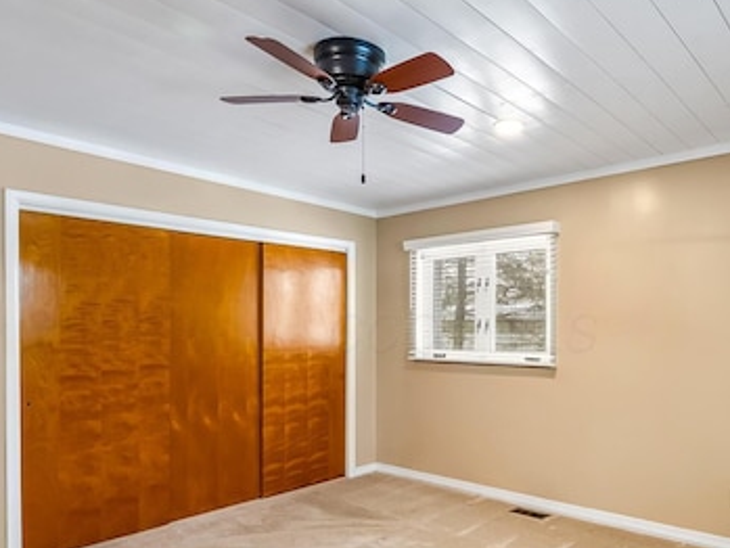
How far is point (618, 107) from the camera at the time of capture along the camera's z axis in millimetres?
2791

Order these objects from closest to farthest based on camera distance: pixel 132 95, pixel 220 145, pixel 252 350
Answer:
pixel 132 95 < pixel 220 145 < pixel 252 350

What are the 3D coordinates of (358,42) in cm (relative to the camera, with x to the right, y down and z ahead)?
(0, -87, 231)

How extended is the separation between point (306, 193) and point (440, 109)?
2.15 metres

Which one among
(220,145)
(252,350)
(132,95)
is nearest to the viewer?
(132,95)

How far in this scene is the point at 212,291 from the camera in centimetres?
442

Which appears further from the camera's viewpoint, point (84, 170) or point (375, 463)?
point (375, 463)

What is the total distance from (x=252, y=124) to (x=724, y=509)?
3555 millimetres

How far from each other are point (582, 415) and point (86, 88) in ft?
11.3

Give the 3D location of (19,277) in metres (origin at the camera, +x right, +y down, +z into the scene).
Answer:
(-1.91, 0.05, 3.62)

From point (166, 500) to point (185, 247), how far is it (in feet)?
5.77

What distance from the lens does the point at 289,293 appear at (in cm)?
485

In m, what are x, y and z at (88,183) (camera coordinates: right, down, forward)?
(-1.63, -0.53, 3.90)

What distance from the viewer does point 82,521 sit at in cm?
370

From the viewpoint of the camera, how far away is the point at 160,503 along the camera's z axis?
4.03 metres

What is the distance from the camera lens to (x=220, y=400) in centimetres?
440

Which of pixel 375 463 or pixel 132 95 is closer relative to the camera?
pixel 132 95

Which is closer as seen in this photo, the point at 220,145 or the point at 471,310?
the point at 220,145

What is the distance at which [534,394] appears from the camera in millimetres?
4106

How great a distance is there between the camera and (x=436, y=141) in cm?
343

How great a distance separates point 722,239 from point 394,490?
3.12 m

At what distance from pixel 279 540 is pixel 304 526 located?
0.28m

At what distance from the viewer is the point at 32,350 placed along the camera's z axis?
364cm
